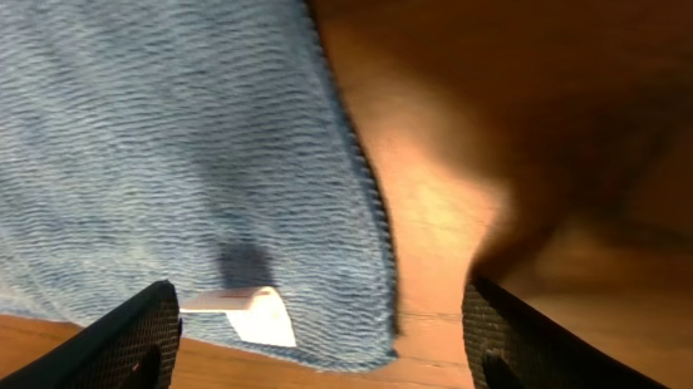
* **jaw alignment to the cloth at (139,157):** left 0.05 m, up 0.03 m
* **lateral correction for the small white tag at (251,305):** left 0.02 m
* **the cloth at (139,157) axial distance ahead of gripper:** 0.03 m
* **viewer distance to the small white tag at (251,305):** 0.12 m
